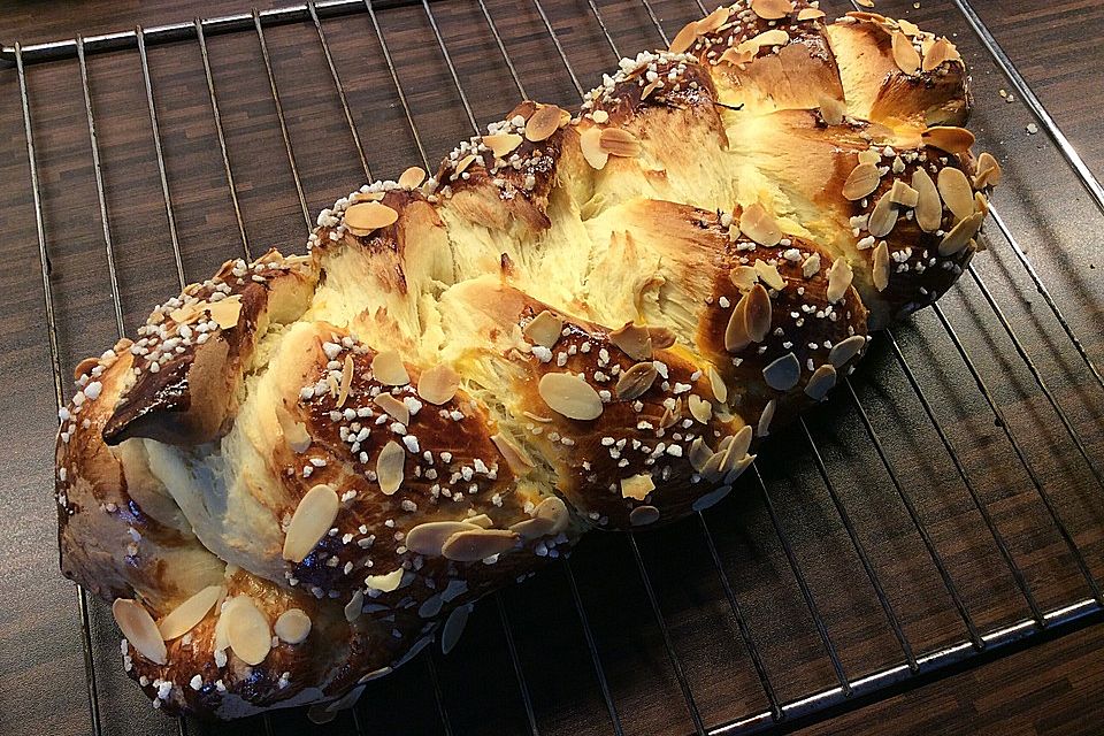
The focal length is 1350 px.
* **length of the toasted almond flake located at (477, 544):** 1.9 centimetres.
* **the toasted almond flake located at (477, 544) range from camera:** 33.1 centimetres.
